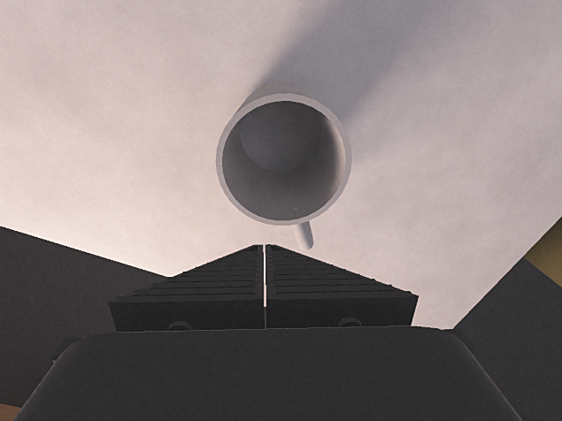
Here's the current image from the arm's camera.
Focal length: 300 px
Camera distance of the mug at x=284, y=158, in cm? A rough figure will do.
23 cm.

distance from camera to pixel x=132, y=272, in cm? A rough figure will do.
128 cm.

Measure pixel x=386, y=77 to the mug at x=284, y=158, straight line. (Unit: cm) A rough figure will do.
9 cm.

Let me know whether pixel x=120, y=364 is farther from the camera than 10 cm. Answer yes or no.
No.

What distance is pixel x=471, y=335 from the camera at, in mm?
1486 mm.

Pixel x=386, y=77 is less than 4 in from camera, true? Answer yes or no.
No.

